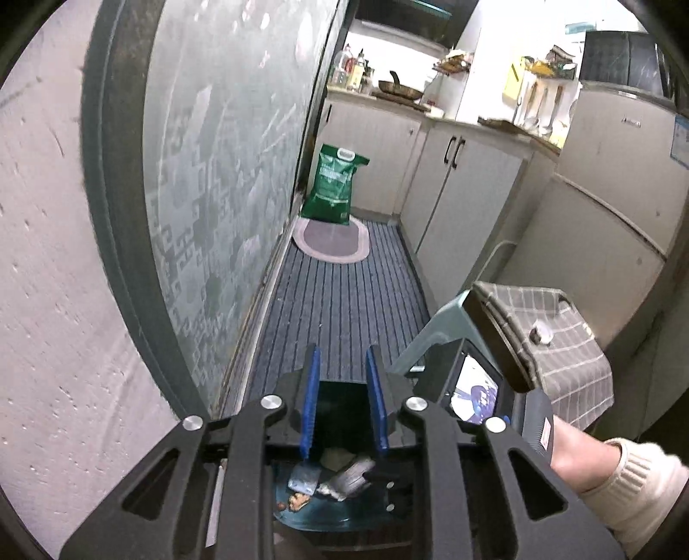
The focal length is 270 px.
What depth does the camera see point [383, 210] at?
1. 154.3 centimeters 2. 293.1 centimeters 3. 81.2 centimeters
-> 1. 154.3 centimeters
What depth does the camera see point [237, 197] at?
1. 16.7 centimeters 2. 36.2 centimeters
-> 2. 36.2 centimeters
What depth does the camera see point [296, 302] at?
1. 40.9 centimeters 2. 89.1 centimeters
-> 2. 89.1 centimeters
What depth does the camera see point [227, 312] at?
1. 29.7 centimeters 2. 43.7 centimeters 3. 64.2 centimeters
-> 2. 43.7 centimeters
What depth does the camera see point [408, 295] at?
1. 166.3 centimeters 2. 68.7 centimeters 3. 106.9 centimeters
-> 3. 106.9 centimeters
